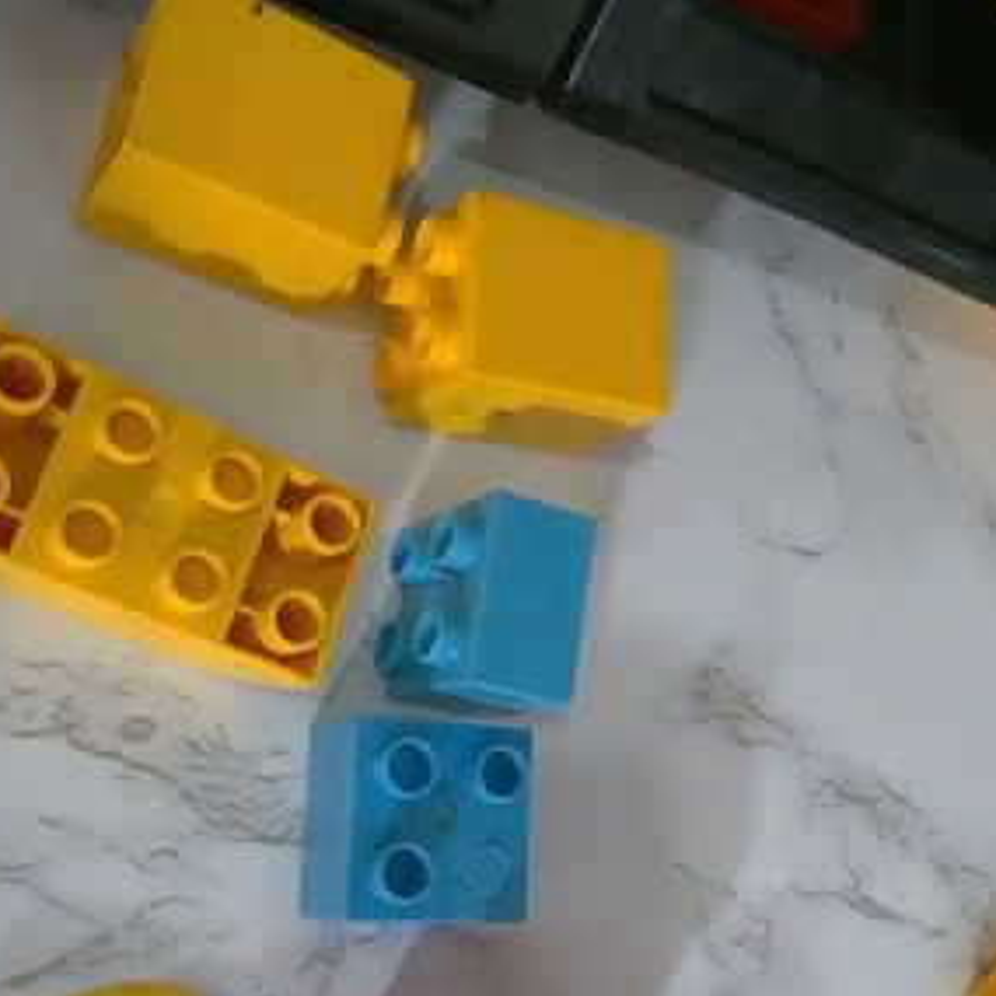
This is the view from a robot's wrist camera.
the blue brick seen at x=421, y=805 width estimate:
35 millimetres.
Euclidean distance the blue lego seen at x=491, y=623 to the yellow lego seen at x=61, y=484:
65 millimetres.
